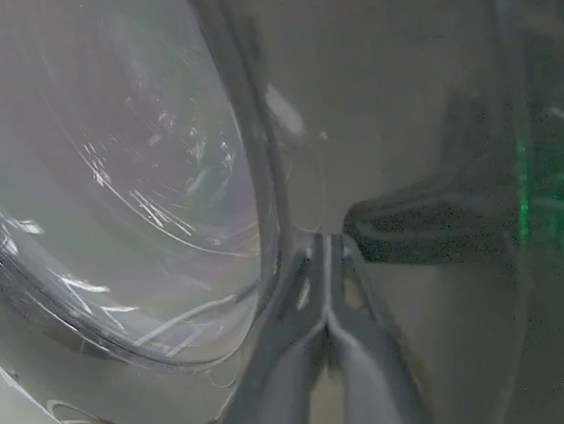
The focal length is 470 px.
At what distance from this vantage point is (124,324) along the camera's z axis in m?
0.310

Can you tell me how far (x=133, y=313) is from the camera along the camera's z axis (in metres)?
0.310

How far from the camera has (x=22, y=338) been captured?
0.336 metres

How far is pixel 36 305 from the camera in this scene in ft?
1.104

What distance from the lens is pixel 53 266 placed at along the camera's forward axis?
1.117 ft

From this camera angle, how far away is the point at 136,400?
0.938ft

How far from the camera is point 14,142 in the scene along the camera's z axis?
323 mm

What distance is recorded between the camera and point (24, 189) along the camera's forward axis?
33.6 centimetres
